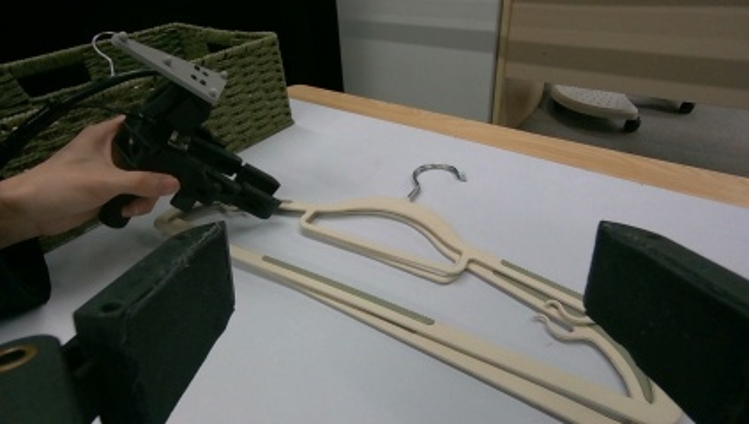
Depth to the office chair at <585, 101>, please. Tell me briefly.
It's roughly 168.8 cm from the lens.
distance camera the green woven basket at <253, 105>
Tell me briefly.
That's 48.6 cm.
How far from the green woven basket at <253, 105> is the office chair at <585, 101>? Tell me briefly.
That's roughly 165.9 cm.
